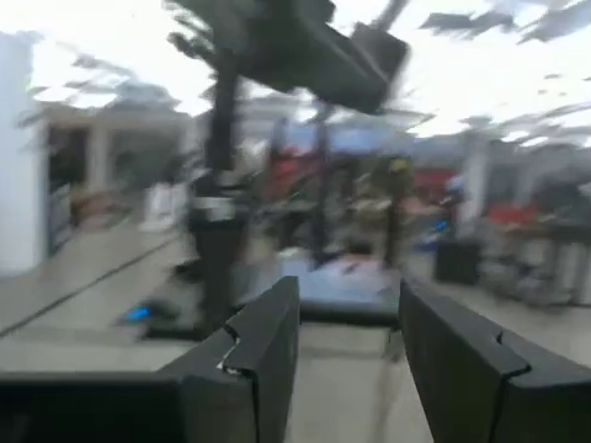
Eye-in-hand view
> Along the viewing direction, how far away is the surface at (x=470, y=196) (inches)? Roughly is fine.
around 170 inches
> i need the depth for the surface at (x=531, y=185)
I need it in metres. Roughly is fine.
around 4.18 metres
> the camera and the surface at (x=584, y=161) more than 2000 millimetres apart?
yes
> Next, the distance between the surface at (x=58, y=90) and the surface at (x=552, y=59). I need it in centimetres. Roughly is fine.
around 495 centimetres
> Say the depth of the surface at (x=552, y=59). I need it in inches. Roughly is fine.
around 147 inches
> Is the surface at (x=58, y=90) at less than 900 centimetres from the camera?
yes
